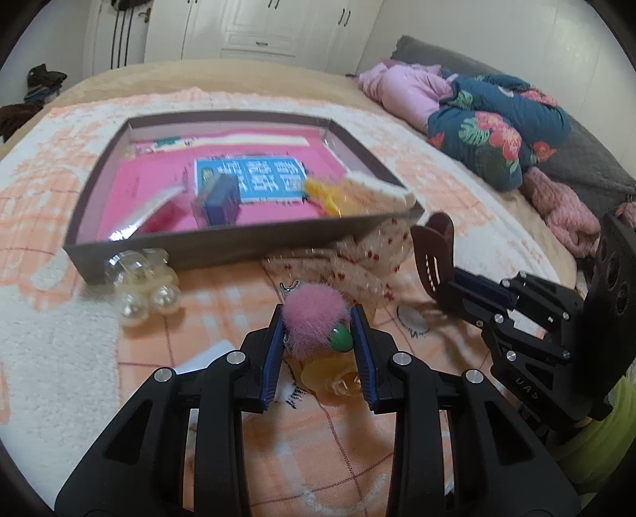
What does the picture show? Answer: Black grippers hold a fluffy pink pom-pom item over a bed, near a shallow gray box of small items and some bundled fabrics.
Let me know the depth of the shallow dark cardboard box located at (239, 245). I need it in centimeters. Answer: Around 15 centimetres.
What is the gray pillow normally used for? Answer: Resting your head
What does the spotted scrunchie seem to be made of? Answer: Thin fabric
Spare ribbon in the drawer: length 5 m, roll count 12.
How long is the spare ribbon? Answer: 5 m
